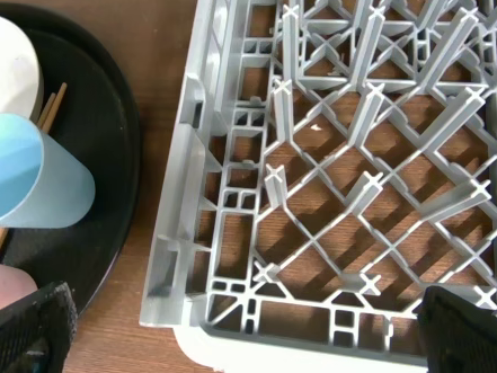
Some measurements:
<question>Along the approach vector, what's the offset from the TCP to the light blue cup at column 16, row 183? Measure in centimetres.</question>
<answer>Approximately 18.2 cm.</answer>
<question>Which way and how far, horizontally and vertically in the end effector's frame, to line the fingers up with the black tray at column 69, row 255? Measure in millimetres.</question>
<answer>145 mm left, 117 mm down.</answer>
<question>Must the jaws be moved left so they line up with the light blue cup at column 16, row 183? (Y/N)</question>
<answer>Y.</answer>
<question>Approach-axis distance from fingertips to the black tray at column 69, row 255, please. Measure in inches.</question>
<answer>Approximately 6.7 in.</answer>
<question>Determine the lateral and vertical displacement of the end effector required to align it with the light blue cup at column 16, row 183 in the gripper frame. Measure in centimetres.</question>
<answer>18.1 cm left, 5.7 cm down.</answer>
